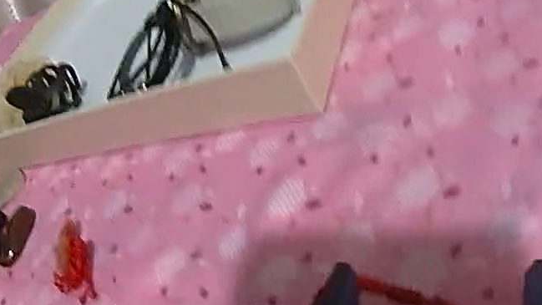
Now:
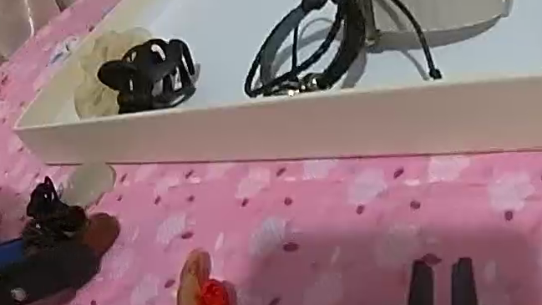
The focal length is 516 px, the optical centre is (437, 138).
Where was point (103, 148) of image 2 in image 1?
[13, 156]
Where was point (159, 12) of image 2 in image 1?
[62, 39]
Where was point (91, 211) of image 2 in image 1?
[11, 207]
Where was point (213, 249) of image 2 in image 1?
[83, 218]
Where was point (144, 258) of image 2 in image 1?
[41, 233]
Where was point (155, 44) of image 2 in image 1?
[49, 69]
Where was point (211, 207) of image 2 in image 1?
[84, 189]
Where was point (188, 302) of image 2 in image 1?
[62, 256]
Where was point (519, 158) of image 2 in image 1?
[276, 126]
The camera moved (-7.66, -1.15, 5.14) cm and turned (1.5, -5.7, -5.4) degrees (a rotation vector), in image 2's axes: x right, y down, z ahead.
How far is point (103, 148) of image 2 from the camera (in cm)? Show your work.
Same point in image 1: (13, 156)
Lens distortion: too large to triangulate
Estimated depth ≈ 23.0 cm
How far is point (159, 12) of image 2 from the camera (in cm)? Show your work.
Same point in image 1: (62, 39)
Lens distortion: too large to triangulate
Estimated depth ≈ 37.7 cm
